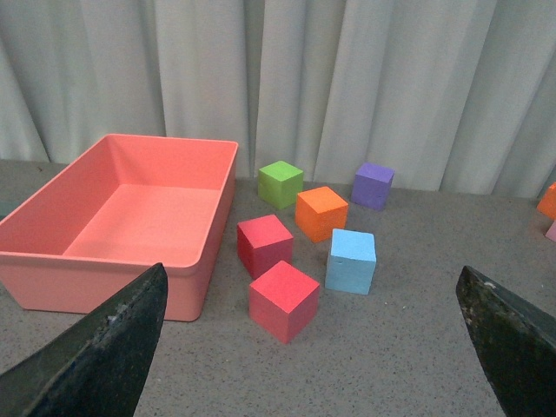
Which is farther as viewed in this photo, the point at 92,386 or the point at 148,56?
the point at 148,56

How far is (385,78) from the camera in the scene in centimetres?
62.3

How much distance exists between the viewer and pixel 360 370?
14.94 inches

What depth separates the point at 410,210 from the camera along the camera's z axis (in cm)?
66.2

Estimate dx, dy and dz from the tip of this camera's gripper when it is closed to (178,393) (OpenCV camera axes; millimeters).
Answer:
(-110, 163, 246)

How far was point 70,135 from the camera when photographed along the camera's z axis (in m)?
0.735

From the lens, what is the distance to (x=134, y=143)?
629mm

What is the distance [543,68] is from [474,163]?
191mm

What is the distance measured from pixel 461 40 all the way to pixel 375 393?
1.790 feet

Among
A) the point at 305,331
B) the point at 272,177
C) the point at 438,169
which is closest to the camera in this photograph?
the point at 305,331

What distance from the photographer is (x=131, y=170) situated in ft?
2.165

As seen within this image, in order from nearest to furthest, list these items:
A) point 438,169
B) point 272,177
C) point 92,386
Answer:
1. point 92,386
2. point 272,177
3. point 438,169

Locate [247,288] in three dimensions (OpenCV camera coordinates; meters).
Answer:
(-0.041, 0.102, 0.473)

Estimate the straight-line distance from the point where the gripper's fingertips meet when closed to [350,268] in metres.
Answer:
0.363

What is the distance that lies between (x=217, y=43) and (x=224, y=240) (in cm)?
33.7

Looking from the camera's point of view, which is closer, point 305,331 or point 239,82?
point 305,331

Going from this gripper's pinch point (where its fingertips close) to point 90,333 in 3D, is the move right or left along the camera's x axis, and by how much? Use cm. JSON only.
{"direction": "left", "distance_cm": 4.8}

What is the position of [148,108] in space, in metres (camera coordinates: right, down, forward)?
(-0.254, -0.207, 0.678)

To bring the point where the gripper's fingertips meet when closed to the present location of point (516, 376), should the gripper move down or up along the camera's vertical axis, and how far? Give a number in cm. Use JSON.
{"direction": "down", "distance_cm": 1.9}

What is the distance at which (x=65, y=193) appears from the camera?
0.506 metres

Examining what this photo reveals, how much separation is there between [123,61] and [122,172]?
201 millimetres

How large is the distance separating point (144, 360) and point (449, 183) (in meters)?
0.768

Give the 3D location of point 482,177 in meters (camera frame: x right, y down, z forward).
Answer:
(0.417, -0.073, 0.699)

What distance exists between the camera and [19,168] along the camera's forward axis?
727 millimetres

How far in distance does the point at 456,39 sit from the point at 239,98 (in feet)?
1.246

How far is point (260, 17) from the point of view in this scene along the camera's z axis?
1.927 feet
